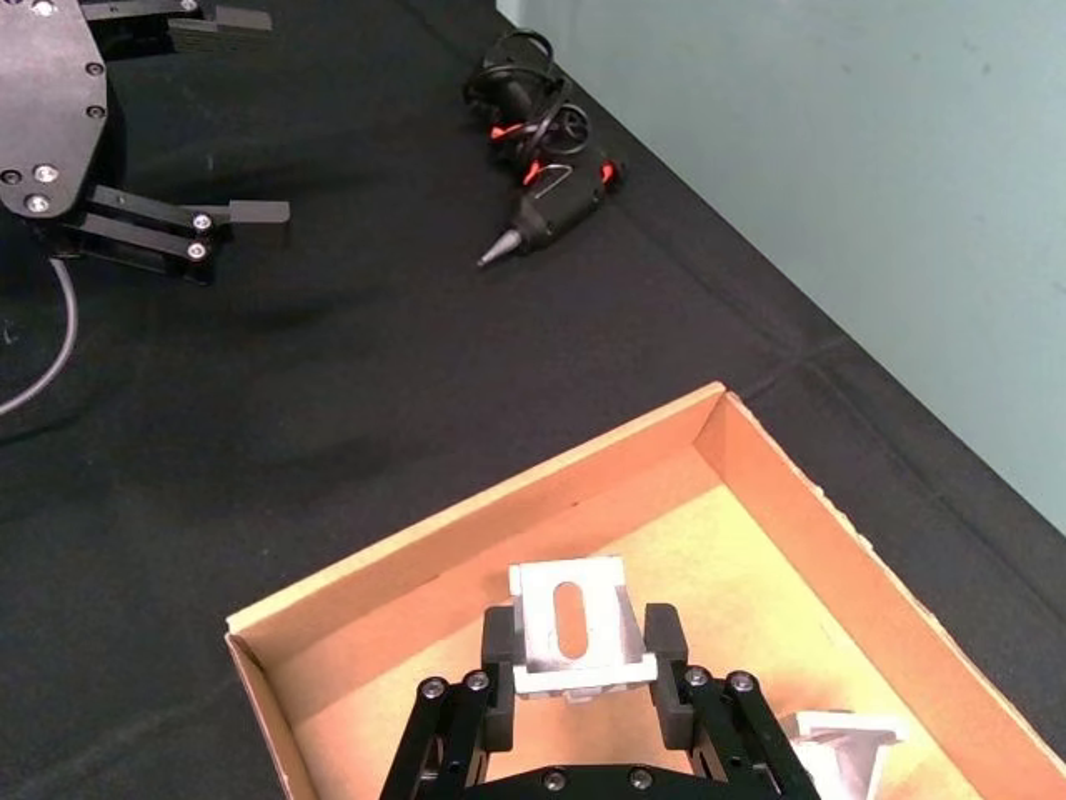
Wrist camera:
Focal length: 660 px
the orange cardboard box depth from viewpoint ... 11 inches.
